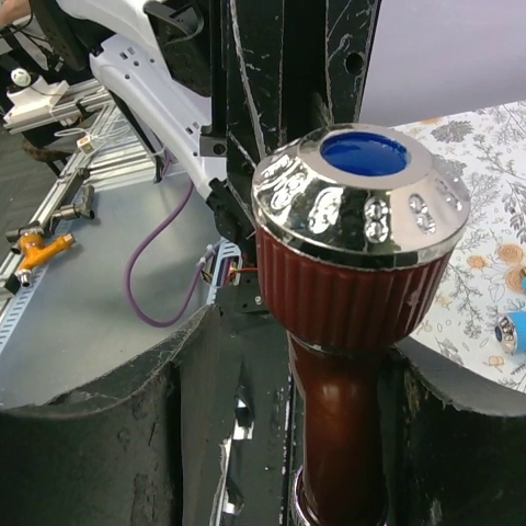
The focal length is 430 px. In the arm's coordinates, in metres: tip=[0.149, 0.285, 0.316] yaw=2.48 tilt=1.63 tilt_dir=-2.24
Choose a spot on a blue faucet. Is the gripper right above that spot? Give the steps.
Blue faucet: at (521, 331)
Where the gripper would land: (382, 515)
Error right in the image ≈ 0.153 m
Error up in the image ≈ 0.133 m
Image right, in the arm's axes = (cos(yaw), sin(yaw)) = (cos(2.48), sin(2.48)) = (-0.789, 0.614)
Image up, in the arm's axes = (-sin(yaw), cos(yaw)) = (-0.614, -0.789)
Move = error right × image right + error up × image up = 0.153 × (-0.789, 0.614) + 0.133 × (-0.614, -0.789) = (-0.202, -0.011) m
Target = tip + move = (0.149, 0.285) + (-0.202, -0.011) = (-0.053, 0.274) m
Distance to move = √((-0.202)² + (-0.011)²) = 0.202 m
Lined up (within 0.02 m)? 0.202 ≥ 0.02, so no
